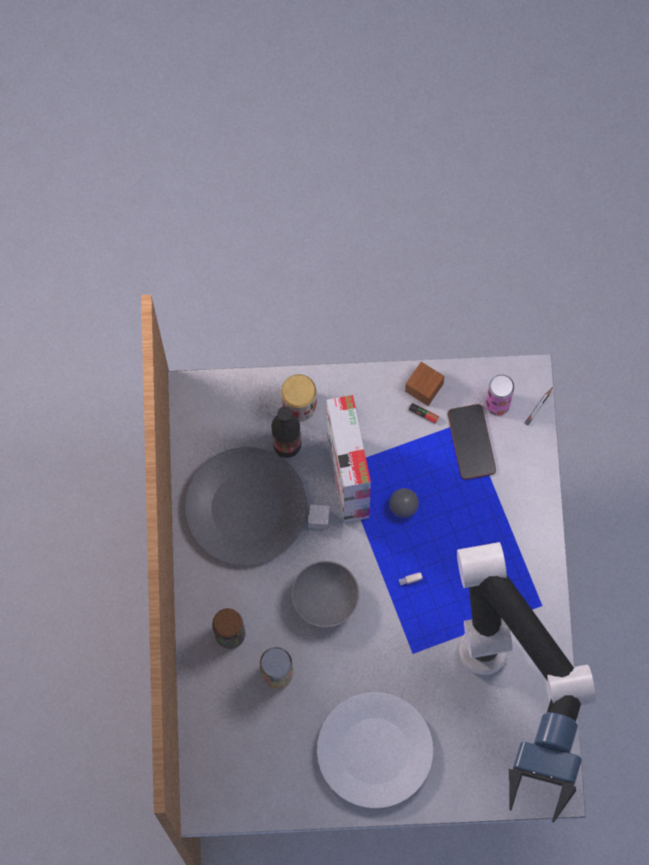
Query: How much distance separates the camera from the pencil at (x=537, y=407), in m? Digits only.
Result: 5.08
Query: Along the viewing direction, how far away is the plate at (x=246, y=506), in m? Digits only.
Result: 5.03
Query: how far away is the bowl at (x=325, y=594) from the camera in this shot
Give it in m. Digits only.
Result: 4.98
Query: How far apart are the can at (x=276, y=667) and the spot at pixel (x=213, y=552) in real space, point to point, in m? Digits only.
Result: 0.31
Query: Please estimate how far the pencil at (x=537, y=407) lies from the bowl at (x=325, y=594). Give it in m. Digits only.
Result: 0.61
